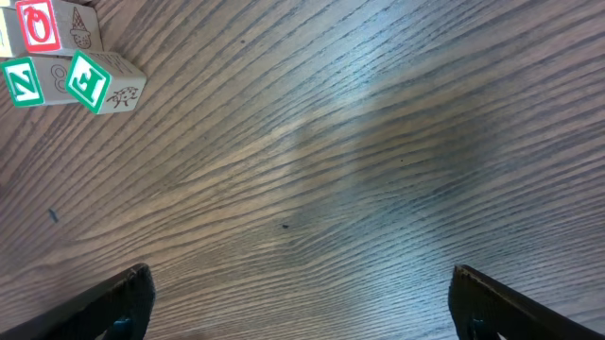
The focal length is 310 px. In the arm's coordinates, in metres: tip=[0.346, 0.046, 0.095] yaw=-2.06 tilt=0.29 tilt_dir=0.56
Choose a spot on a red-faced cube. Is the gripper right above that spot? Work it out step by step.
Red-faced cube: pixel (60, 23)
Where the gripper would land: (343, 178)
Gap right in the picture ≈ -0.173 m
Gap up in the picture ≈ 0.093 m
Picture right, in the arm's axes = (cos(yaw), sin(yaw)) = (cos(-2.06), sin(-2.06)) = (-0.470, -0.883)
Picture up, in the arm's axes = (-sin(yaw), cos(yaw)) = (0.883, -0.470)
Move = gap right × picture right + gap up × picture up = -0.173 × (-0.470, -0.883) + 0.093 × (0.883, -0.470) = (0.163, 0.109) m
New position = tip + move = (0.346, 0.046) + (0.163, 0.109) = (0.509, 0.155) m
Distance to move = √(0.163² + 0.109²) = 0.196 m
Lined up (within 0.02 m)? 0.196 ≥ 0.02, so no
